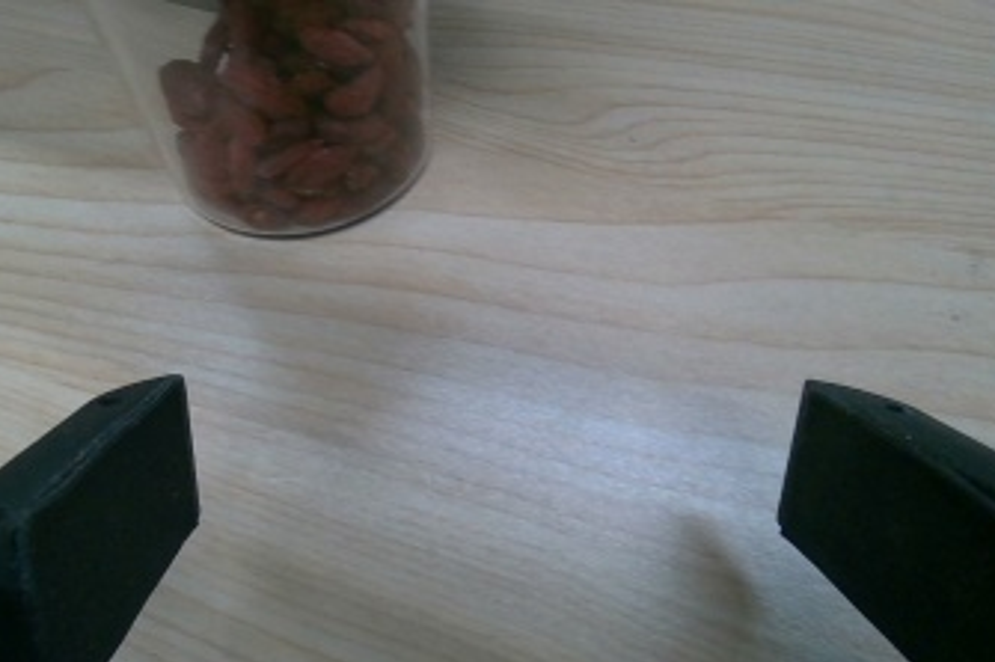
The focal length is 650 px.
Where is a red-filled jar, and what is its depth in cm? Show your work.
Location: (298, 114)
Opposite edges: (149, 118), (423, 118)
Span in pixels = 423 − 149 = 274 px
Real span ≈ 5.5 cm
Depth = focal length × real span ÷ span in pixels = 650 × 5.5 ÷ 274 = 13.0 cm
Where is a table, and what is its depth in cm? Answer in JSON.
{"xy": [574, 342], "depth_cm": 12.7}
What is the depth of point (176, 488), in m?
0.078
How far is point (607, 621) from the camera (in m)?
0.101
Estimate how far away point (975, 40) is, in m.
0.167
